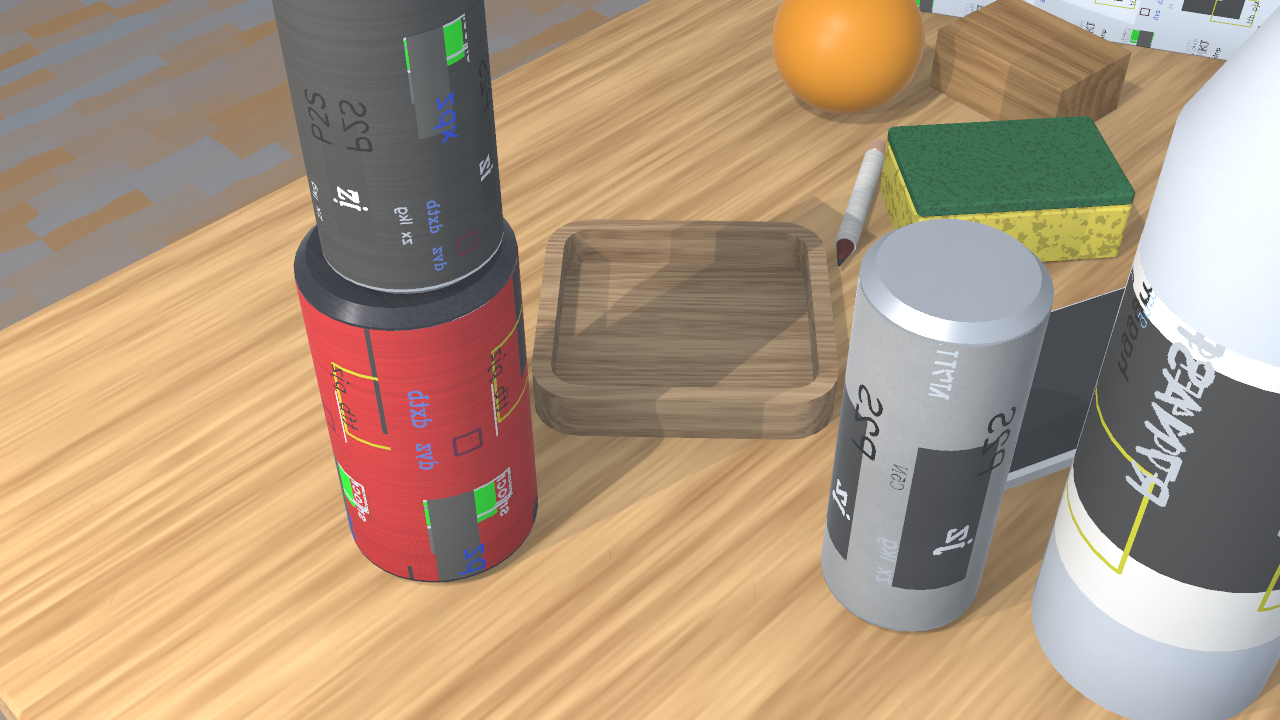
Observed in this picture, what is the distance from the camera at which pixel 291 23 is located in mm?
341

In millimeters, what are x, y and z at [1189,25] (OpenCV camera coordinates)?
(280, -170, 712)

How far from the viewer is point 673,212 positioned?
0.625 m

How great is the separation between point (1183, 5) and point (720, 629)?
440 mm

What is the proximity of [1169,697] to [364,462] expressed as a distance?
0.255 meters

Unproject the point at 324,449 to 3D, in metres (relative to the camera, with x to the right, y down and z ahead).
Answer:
(-0.117, 0.033, 0.519)

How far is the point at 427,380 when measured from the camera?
0.406 meters

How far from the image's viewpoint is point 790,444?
0.520 meters

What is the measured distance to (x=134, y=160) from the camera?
1974 millimetres

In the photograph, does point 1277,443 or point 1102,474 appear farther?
point 1102,474

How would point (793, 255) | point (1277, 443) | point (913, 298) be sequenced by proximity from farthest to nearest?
point (793, 255), point (913, 298), point (1277, 443)

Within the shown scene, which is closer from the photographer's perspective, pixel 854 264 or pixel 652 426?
pixel 652 426

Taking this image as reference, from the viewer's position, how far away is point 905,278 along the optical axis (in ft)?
1.250

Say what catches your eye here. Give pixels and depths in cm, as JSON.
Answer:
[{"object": "can", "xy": [426, 413], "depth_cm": 41.5}]

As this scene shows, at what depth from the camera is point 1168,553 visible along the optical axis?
15.14 inches

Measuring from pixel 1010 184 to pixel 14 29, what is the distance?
2075 mm

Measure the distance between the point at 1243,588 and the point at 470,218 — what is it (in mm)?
235

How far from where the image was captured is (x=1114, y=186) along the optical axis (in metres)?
0.579
